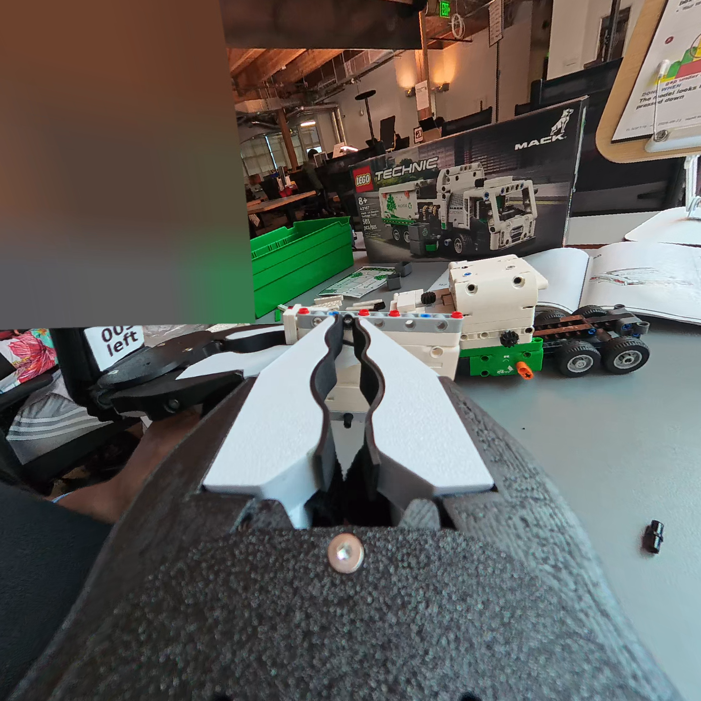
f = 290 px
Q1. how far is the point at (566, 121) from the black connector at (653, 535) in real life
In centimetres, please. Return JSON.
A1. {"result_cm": 44.3}

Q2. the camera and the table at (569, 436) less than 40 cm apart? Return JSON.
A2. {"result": true}

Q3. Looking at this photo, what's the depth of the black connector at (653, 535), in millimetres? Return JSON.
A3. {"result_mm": 149}

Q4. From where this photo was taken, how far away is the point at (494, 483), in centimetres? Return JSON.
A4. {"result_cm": 6.4}

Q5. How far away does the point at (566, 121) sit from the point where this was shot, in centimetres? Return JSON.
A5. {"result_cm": 36.0}

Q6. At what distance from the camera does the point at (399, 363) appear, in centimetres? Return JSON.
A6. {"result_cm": 10.1}

